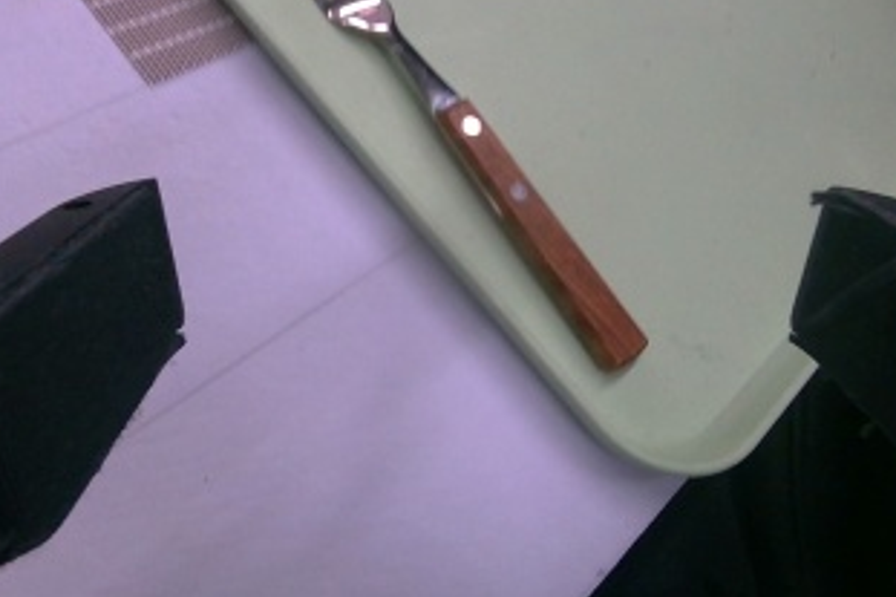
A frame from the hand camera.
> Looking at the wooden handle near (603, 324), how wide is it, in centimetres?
~1.6 cm.
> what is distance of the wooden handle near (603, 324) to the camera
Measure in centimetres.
~18.9 cm.
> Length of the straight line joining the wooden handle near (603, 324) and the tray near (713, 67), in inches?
~5.5 in.
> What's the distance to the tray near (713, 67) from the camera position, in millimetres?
~261 mm.
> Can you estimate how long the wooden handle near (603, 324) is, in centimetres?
~10.3 cm.
